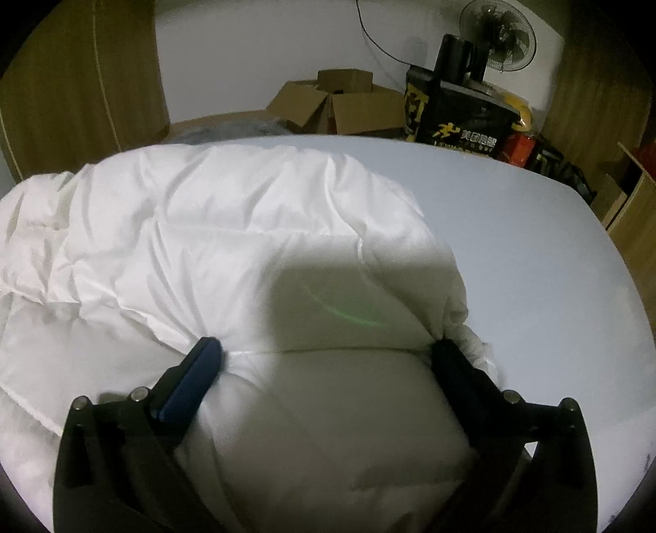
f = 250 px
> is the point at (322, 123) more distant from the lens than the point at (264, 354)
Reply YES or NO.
YES
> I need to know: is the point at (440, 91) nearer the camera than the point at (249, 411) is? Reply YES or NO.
NO
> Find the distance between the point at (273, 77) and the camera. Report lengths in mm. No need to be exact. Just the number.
1056
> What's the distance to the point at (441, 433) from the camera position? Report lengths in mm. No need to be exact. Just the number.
67
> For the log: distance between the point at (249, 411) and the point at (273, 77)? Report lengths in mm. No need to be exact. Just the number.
1500
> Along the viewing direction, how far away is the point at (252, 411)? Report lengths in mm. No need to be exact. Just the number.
80
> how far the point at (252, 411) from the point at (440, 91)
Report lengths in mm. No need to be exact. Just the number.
1208
